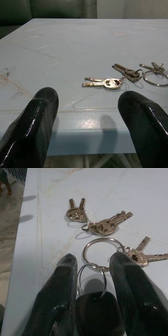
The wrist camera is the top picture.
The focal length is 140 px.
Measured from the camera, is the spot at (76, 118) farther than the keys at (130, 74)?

No

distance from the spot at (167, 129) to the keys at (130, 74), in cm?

19.1 centimetres

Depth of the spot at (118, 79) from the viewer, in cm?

23.2 centimetres

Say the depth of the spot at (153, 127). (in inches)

2.6 inches

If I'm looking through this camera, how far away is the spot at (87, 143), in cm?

15.8 centimetres

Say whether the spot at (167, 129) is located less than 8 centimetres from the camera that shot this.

Yes

